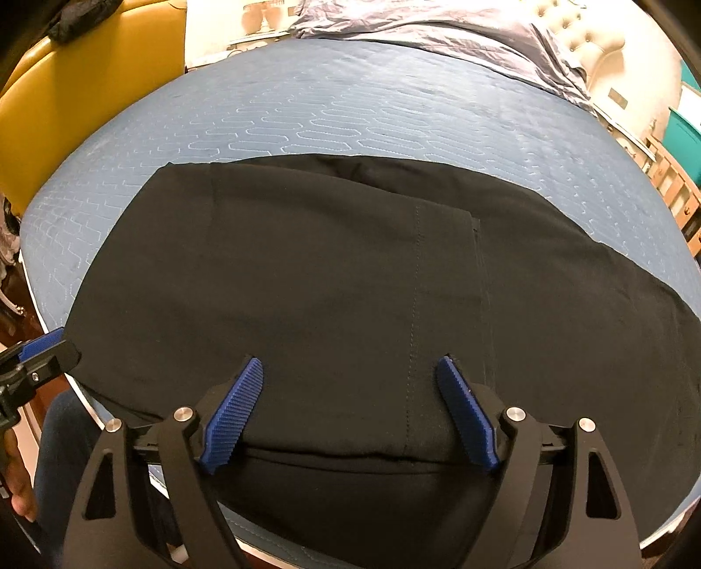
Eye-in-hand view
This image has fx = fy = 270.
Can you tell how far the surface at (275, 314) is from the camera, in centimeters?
Its depth is about 13.2 cm.
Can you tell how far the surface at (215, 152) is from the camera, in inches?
I'd say 9.3 in.
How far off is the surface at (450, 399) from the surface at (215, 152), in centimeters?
Best guess: 30.1 cm.
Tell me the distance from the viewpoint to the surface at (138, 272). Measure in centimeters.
The surface at (138, 272) sits about 13.8 cm away.
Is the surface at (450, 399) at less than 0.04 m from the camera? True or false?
False
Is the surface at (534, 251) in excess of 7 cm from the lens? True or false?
True
